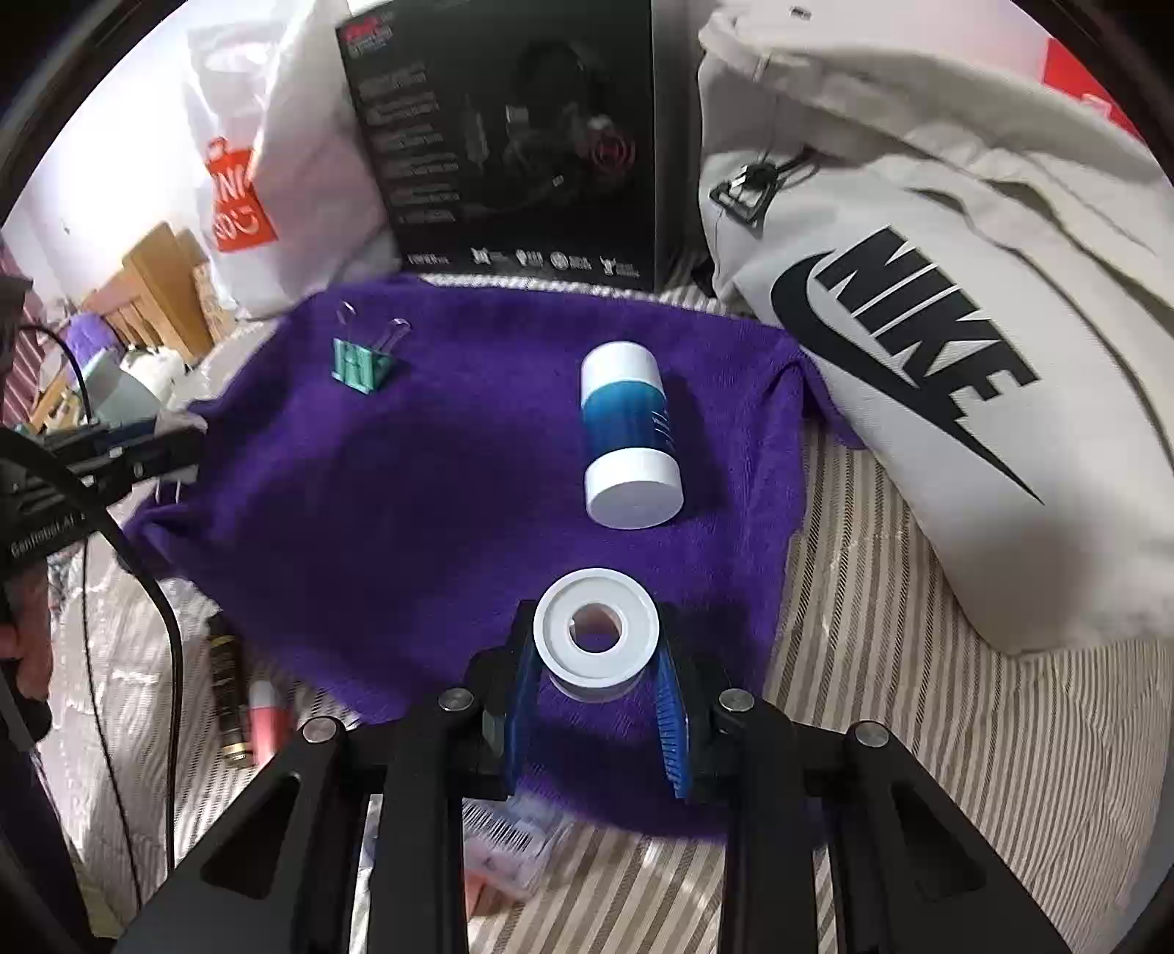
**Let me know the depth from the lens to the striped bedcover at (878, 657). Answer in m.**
0.147 metres

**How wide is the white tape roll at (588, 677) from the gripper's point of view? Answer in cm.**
2.8 centimetres

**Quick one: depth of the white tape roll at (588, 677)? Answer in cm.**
9.2 centimetres

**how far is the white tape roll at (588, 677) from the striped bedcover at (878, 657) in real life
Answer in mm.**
129 millimetres

